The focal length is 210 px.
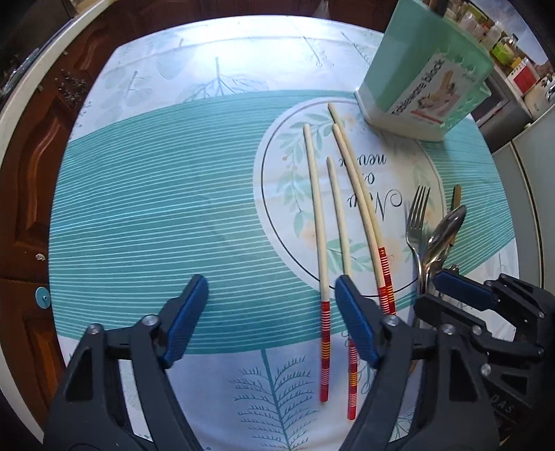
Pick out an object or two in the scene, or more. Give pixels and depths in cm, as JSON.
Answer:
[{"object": "printed mat", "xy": [156, 208], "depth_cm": 17.9}]

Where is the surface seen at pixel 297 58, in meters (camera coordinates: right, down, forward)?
(0.036, -0.224, 0.239)

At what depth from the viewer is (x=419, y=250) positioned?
0.608 feet

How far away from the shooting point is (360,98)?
0.728 ft

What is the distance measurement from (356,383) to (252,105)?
30.3 cm

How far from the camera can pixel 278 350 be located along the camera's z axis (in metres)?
0.157

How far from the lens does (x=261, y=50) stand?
0.240 m

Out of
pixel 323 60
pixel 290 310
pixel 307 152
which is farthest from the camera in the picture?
pixel 323 60

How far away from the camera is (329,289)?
17.1cm

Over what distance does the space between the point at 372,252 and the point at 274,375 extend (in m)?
0.142

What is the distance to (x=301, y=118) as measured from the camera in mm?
212

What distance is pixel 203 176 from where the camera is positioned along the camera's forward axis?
189 millimetres

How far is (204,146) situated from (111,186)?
0.111 metres

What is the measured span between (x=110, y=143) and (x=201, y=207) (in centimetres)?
15.2

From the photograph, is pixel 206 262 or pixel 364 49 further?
pixel 364 49

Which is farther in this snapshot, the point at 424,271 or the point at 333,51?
the point at 333,51

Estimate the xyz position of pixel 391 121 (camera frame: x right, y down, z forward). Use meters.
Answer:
(0.144, -0.115, 0.209)

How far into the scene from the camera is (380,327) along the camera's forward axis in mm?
76
